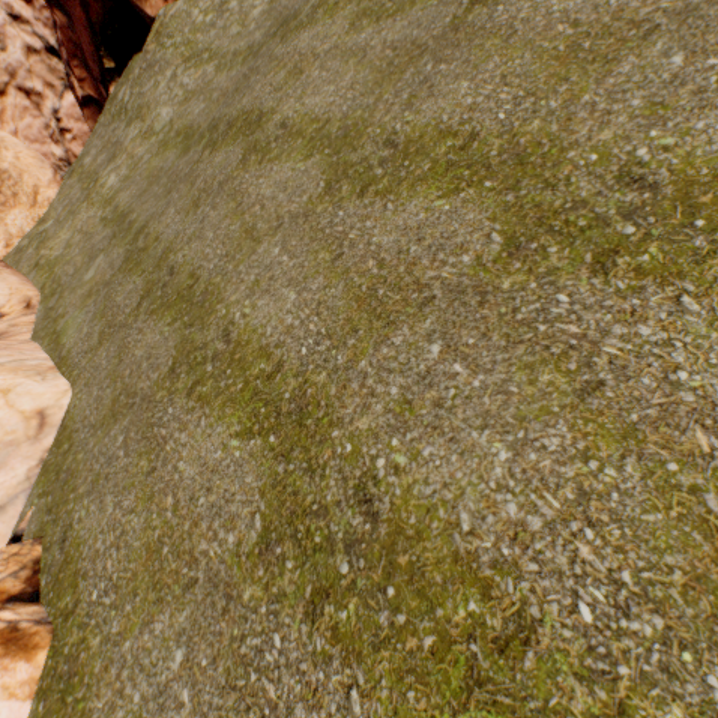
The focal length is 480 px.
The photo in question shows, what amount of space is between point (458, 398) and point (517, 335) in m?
0.62

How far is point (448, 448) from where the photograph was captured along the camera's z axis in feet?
11.1

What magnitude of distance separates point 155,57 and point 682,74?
69.3ft

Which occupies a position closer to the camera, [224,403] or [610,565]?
[610,565]

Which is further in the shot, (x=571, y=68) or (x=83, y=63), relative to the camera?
(x=83, y=63)

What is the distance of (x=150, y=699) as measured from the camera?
3588 mm

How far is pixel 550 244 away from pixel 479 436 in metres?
1.65

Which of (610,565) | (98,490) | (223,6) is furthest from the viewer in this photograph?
(223,6)

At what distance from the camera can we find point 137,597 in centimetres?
420

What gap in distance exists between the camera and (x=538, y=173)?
433 cm

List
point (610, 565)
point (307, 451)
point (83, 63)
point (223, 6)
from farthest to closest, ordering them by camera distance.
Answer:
point (83, 63), point (223, 6), point (307, 451), point (610, 565)

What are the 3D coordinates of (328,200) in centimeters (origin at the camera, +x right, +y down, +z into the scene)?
(-41, -202, 605)

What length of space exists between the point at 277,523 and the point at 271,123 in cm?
729

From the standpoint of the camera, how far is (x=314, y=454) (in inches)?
157

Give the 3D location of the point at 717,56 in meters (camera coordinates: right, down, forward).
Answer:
(2.75, -2.35, 3.95)

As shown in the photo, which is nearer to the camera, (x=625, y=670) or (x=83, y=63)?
(x=625, y=670)

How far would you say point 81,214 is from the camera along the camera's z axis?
1645 centimetres

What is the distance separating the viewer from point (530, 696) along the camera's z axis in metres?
2.51

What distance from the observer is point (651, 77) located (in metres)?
4.19

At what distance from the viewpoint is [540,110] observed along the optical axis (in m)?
4.69

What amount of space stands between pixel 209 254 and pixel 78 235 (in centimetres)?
1149

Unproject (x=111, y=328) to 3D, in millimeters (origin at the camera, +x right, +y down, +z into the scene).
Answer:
(-4717, -587, 8690)

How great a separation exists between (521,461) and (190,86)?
1825 cm
